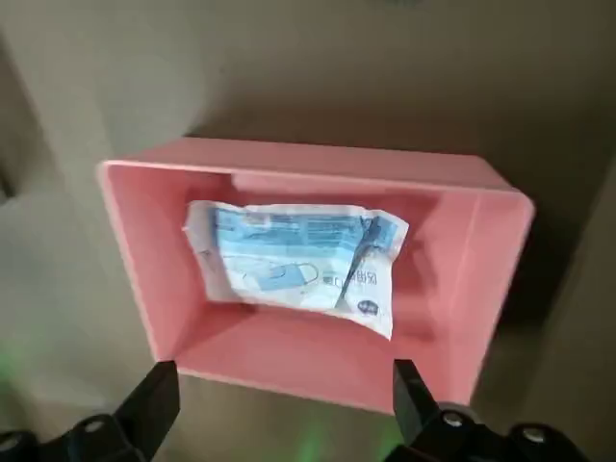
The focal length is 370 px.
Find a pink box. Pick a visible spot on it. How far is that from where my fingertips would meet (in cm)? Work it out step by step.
Where the fingertips would meet: pixel (288, 363), depth ≈ 15.6 cm
Pink box: pixel (469, 220), depth ≈ 35.5 cm
Forward = object depth - fingertip depth = 35.5 - 15.6 = 19.9 cm
Right of the fingertips ≈ 16.1 cm
Down from the fingertips ≈ -6.6 cm
Straight-line distance = √(forward² + right² + down²) = √(19.9² + 16.1² + (-6.6)²) = 26.4 cm
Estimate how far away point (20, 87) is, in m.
0.40
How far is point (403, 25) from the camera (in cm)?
28.9
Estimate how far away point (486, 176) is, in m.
0.26
